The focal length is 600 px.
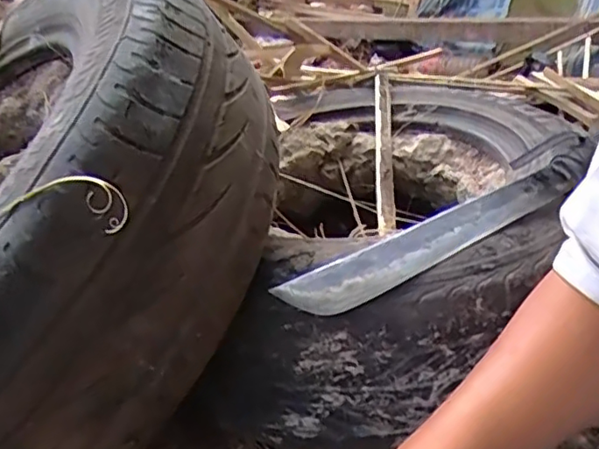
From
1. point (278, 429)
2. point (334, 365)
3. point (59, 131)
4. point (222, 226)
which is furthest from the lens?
point (278, 429)

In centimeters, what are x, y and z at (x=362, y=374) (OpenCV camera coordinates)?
(5.0, 11.7, 47.4)

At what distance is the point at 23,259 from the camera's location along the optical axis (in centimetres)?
33.8

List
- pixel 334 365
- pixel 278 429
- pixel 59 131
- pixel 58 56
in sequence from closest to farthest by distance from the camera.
pixel 59 131, pixel 334 365, pixel 278 429, pixel 58 56

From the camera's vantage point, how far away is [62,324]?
349 mm

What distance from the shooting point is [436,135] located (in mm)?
839

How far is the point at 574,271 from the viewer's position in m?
0.41

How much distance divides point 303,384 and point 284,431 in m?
0.07

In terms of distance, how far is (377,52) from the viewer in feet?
6.45

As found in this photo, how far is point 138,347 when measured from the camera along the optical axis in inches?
15.03

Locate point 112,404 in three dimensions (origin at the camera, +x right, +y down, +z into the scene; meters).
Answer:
(-0.118, 0.113, 0.380)

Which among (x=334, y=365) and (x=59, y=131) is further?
(x=334, y=365)

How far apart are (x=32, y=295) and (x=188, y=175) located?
126mm

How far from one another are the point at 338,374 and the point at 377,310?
6.3 cm

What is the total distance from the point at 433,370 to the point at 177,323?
0.21 metres

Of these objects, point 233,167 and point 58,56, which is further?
point 58,56

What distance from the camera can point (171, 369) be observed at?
40.0 cm

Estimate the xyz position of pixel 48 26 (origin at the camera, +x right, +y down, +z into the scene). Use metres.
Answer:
(-0.274, -0.216, 0.658)

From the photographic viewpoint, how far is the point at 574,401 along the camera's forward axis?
0.37 metres

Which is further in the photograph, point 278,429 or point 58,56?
point 58,56

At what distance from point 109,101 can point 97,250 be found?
0.10 meters

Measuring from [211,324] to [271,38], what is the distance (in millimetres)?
1966

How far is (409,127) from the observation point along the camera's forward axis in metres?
0.87
